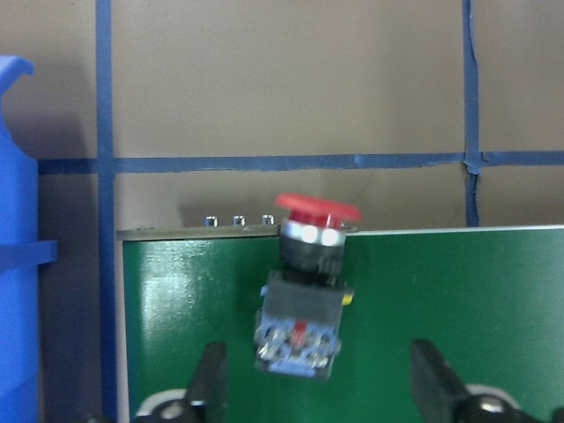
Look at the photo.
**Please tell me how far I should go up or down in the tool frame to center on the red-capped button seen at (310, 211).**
up: 5.3 centimeters

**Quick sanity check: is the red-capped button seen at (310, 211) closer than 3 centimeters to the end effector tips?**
no

